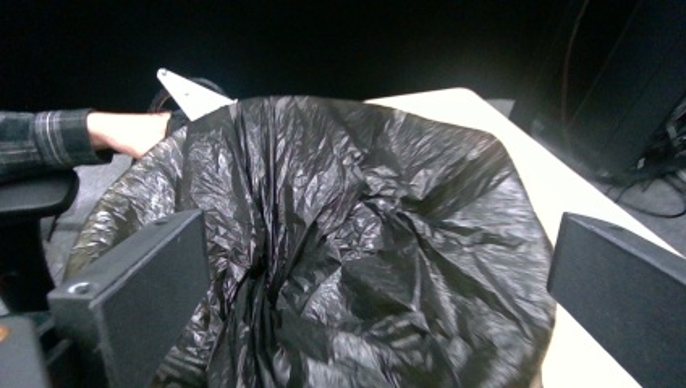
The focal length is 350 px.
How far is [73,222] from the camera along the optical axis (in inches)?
52.39

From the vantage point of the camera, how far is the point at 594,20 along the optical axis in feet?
4.102

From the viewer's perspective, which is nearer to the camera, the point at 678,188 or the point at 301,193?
the point at 301,193

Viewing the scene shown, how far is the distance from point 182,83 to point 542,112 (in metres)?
1.582

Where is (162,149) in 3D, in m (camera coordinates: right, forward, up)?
(-0.103, 0.201, 0.025)

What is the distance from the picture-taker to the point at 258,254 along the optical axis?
0.161 metres

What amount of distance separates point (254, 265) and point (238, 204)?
0.034m

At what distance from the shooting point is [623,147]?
1.375 metres

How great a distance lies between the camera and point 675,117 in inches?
53.42

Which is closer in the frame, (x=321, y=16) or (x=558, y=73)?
(x=321, y=16)

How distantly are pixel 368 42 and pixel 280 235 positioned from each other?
45.02 inches

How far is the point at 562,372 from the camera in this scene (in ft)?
1.016

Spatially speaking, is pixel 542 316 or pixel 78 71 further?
pixel 78 71

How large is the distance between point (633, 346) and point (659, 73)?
1583mm

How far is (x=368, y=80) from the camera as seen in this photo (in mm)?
1266

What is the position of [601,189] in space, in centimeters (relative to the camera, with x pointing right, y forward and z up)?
(110.6, 149.3, 1.7)

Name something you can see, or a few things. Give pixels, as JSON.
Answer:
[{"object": "bag", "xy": [340, 243]}]

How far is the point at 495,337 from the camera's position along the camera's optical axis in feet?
0.420
